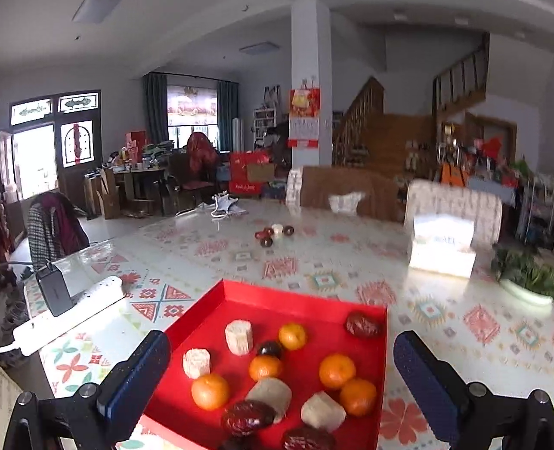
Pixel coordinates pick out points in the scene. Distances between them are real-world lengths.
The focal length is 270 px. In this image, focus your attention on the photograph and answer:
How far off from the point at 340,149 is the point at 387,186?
2.769m

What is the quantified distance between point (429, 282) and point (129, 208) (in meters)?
4.451

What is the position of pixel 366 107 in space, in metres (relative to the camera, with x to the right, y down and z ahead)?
(1.529, -2.090, 4.121)

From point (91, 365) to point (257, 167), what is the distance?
284.8 cm

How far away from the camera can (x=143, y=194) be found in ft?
13.111

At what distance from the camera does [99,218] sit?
379.7cm

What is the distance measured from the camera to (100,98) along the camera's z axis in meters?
3.938

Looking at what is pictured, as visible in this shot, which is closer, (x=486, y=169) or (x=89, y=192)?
(x=486, y=169)

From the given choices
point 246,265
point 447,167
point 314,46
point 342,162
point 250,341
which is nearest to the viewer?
point 250,341

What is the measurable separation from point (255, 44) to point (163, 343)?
6107 mm

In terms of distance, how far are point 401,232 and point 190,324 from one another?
1.989 ft

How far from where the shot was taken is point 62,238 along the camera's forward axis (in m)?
0.903

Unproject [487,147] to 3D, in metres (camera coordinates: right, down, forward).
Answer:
(2.432, -1.000, 2.282)

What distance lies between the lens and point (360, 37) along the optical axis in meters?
3.708

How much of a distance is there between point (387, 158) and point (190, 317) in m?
3.905

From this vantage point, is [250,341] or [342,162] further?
[342,162]

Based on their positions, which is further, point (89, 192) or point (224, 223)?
point (89, 192)

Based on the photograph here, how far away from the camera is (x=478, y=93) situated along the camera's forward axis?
10.639ft

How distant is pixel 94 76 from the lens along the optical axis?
3.677 meters

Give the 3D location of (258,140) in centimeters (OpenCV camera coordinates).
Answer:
(-23.6, -107.8, 324.8)

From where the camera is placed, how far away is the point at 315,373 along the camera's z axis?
245 mm

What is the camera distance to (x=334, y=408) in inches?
6.77

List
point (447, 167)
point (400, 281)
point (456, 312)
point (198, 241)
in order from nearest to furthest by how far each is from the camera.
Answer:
point (456, 312) → point (400, 281) → point (198, 241) → point (447, 167)
